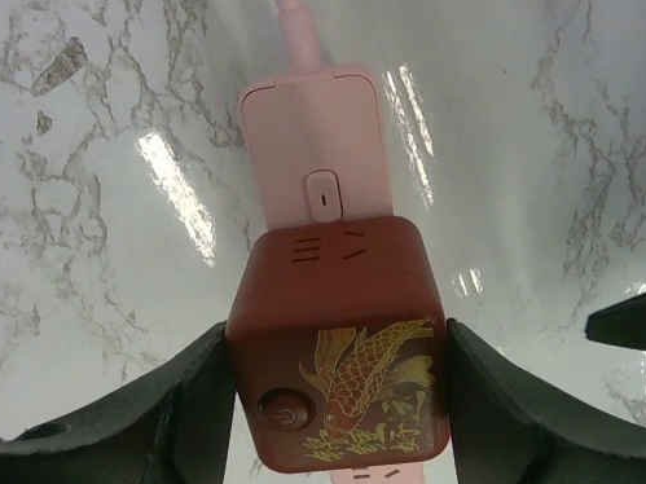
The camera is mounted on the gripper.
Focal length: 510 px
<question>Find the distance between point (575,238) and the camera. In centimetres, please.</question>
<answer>23.6 centimetres.</answer>
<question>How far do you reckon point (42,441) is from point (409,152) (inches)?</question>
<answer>That's roughly 7.0 inches.</answer>
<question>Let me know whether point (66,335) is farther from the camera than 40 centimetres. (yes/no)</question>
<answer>No</answer>
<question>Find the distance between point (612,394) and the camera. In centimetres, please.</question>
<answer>27.1 centimetres from the camera.</answer>
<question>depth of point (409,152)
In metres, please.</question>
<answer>Point (409,152) sits about 0.215 metres away.</answer>
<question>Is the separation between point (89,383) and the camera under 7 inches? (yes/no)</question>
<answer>No</answer>
